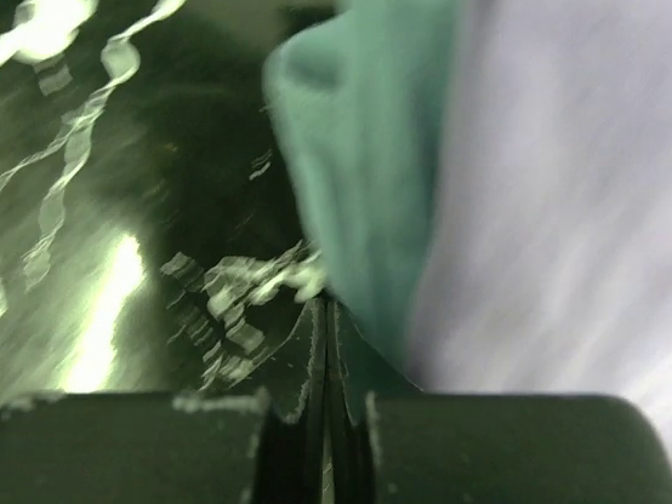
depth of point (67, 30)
Estimated at 118 millimetres.
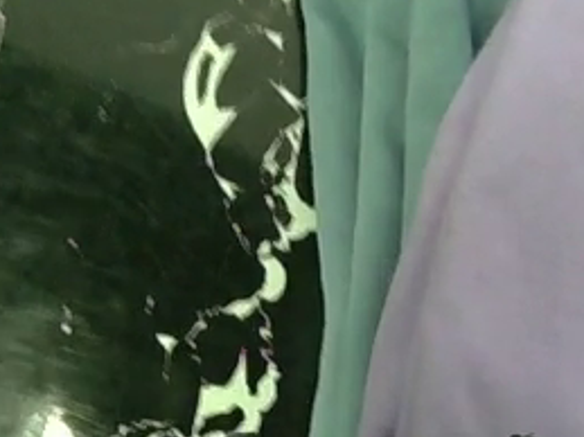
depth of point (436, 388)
Estimated at 148 millimetres.
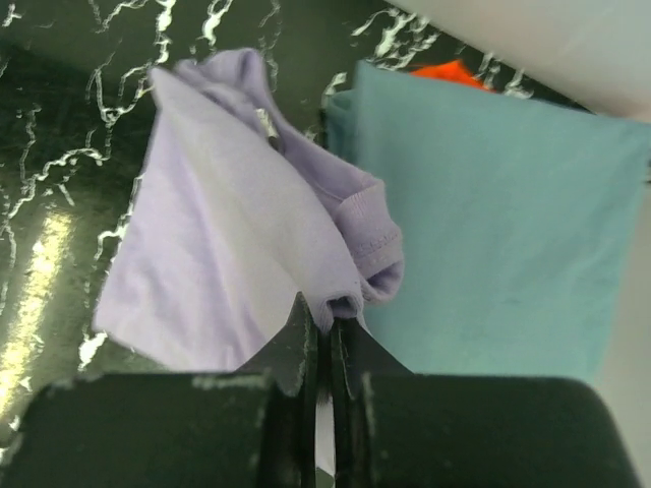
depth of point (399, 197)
Estimated at 293 millimetres.
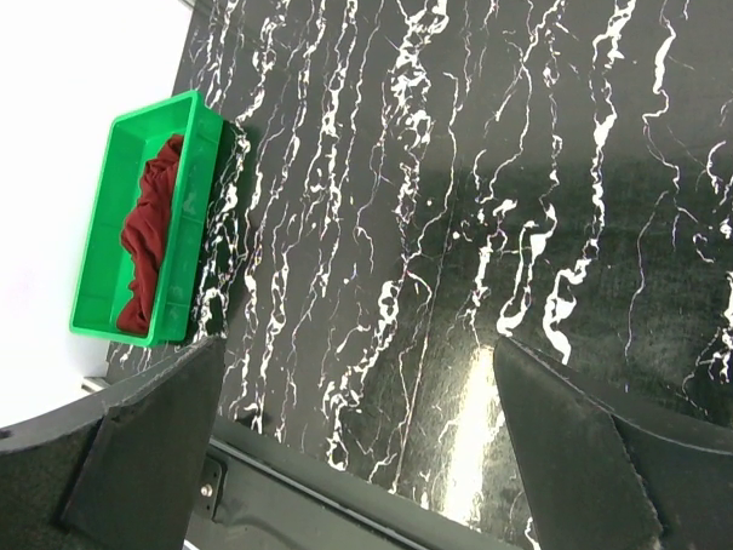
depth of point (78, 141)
Estimated at 774 millimetres.
